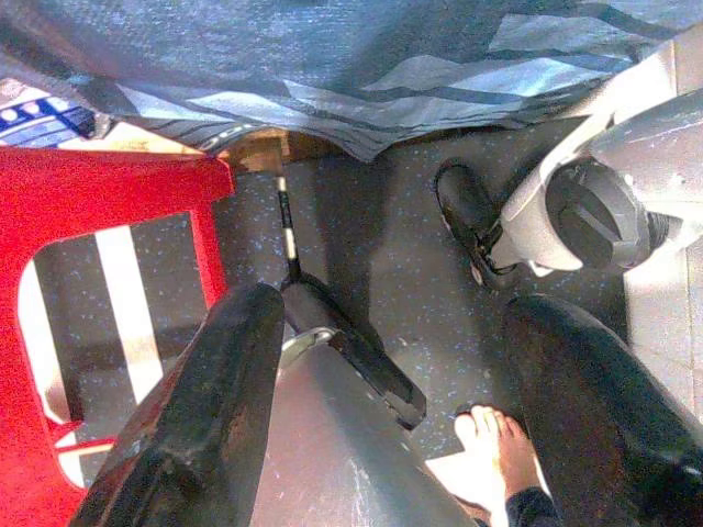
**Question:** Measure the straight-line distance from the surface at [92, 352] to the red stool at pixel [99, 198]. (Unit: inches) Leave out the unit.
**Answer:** 16.1

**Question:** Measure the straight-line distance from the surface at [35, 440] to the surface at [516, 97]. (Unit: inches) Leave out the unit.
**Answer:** 16.7

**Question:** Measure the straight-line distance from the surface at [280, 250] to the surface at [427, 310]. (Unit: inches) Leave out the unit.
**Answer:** 9.4

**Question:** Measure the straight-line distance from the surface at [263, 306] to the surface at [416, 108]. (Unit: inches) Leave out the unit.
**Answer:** 12.0

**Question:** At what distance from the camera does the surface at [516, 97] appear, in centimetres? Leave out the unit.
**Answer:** 37.0

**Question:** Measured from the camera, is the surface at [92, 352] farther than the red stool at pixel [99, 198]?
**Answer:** Yes

